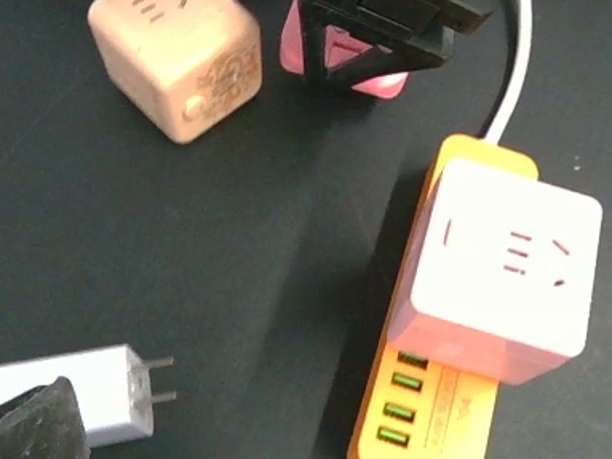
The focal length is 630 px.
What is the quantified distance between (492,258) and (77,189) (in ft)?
0.666

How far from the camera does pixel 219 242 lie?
30.4 cm

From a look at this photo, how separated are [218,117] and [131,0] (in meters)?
0.067

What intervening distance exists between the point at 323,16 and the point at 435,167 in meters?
0.091

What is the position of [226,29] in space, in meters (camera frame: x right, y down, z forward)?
(-0.035, -0.090, 0.283)

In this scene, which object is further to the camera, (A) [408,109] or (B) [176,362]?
(A) [408,109]

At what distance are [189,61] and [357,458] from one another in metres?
0.180

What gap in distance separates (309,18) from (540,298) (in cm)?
13.9

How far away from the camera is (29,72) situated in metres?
0.337

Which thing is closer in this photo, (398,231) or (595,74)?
(398,231)

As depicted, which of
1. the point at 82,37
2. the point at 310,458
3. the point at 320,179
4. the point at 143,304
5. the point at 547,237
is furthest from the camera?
the point at 82,37

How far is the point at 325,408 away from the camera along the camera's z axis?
27.5 cm

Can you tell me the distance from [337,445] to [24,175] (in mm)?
194

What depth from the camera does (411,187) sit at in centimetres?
31.9

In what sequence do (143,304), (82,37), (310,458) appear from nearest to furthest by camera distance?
1. (310,458)
2. (143,304)
3. (82,37)

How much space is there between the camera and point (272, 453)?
0.267 m

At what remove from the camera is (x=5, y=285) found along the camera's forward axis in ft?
0.958

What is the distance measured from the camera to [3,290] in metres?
0.291

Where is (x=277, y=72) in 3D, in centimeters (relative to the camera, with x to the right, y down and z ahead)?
(-1.5, -8.6, 34.4)

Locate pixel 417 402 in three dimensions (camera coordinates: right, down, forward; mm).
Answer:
(44, 68, 247)

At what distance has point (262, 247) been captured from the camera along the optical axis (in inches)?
11.95

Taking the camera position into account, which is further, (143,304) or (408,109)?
(408,109)

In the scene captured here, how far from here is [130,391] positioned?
9.07 inches
